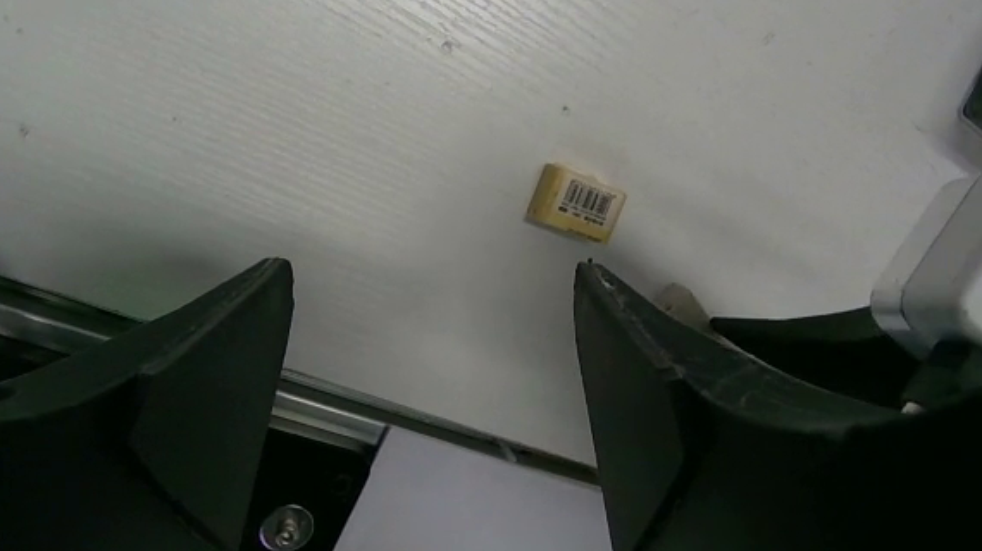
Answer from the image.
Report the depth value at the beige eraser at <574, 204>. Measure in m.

0.259

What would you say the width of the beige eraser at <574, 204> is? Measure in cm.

2.2

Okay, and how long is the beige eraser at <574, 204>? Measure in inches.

1.4

